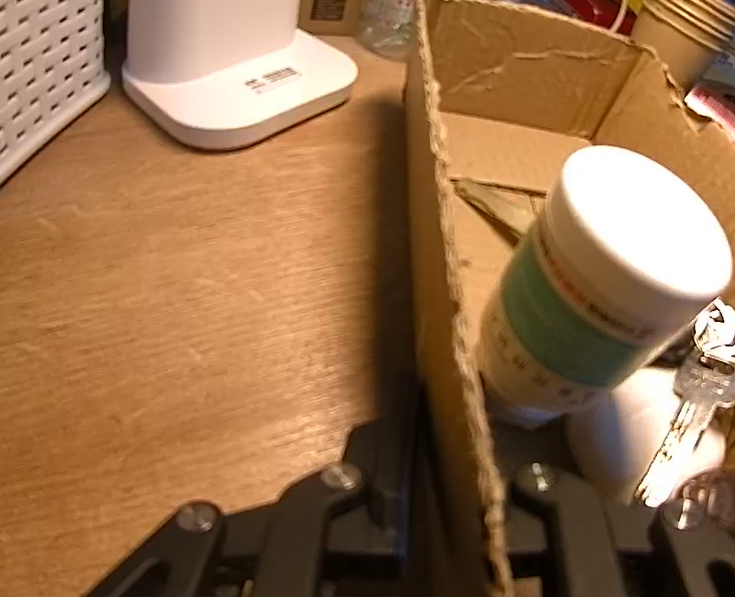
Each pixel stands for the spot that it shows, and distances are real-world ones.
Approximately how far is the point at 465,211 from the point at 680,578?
155mm

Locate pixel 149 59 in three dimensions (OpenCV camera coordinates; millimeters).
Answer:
(-103, -104, 177)

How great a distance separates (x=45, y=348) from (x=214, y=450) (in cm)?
6.4

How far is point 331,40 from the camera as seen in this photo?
10.35 inches

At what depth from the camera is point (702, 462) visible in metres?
0.109

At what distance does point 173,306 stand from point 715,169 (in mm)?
206

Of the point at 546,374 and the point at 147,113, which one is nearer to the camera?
the point at 546,374

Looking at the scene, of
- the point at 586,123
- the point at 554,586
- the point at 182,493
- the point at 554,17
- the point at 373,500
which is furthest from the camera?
the point at 586,123

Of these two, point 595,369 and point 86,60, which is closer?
point 595,369

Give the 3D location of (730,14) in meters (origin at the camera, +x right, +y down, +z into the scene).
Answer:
(0.224, -0.179, 0.189)

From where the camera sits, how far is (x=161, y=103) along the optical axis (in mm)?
177

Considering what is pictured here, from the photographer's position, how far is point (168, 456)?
0.114 m

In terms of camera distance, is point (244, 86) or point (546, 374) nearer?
point (546, 374)

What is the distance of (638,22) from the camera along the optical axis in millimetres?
243

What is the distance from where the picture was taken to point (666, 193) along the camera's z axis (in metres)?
0.083

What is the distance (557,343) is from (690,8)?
273 mm

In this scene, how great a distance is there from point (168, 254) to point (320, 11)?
193 millimetres

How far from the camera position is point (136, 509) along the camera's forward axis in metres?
0.104

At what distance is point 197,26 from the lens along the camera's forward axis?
17.0cm

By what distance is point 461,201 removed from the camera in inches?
7.37

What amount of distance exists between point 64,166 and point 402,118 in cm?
16.1

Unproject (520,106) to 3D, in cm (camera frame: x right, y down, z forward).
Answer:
(7.7, -9.9, 21.9)

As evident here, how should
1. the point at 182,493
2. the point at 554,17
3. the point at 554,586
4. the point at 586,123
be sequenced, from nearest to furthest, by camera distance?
the point at 554,586 < the point at 182,493 < the point at 554,17 < the point at 586,123
